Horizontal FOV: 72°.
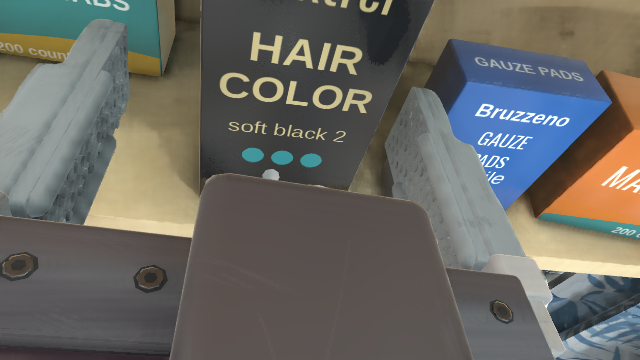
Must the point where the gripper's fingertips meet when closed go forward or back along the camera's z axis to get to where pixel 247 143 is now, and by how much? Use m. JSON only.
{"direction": "forward", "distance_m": 0.051}

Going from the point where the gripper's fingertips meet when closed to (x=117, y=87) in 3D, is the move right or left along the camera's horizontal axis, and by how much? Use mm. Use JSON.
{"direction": "left", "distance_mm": 45}

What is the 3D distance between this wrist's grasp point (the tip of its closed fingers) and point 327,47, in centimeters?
3.0

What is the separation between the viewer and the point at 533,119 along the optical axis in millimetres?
207

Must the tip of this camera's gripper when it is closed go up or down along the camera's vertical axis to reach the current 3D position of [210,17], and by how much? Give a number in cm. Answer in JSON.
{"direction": "up", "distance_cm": 2.6}

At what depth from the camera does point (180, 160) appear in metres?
0.252

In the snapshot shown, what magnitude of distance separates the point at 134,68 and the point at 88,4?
1.81 inches

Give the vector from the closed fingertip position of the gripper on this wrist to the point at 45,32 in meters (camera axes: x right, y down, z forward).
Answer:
(-0.147, -0.057, 0.106)

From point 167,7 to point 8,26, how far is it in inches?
3.57

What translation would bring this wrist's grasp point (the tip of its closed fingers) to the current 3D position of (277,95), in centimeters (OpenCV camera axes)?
(-0.1, -0.4, 2.9)

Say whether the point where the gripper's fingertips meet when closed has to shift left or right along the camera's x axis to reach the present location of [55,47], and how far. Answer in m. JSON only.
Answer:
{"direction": "left", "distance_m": 0.146}

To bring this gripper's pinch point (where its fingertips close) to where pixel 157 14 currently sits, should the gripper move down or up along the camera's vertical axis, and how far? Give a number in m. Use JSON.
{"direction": "up", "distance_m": 0.065}

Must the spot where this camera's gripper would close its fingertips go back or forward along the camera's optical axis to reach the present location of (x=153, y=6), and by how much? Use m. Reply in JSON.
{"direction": "forward", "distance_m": 0.095}

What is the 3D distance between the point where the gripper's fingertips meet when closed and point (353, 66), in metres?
0.039

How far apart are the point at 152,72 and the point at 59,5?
2.40 inches

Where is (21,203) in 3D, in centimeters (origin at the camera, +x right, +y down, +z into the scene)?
(-5.5, 0.4, 8.1)

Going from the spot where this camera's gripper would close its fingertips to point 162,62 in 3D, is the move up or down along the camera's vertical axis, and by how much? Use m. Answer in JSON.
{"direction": "up", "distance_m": 0.045}

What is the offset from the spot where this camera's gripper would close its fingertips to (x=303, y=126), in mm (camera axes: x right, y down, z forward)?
(9, 7, 45)

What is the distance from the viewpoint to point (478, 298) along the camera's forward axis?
0.265 ft

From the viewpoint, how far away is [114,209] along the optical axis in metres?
0.224
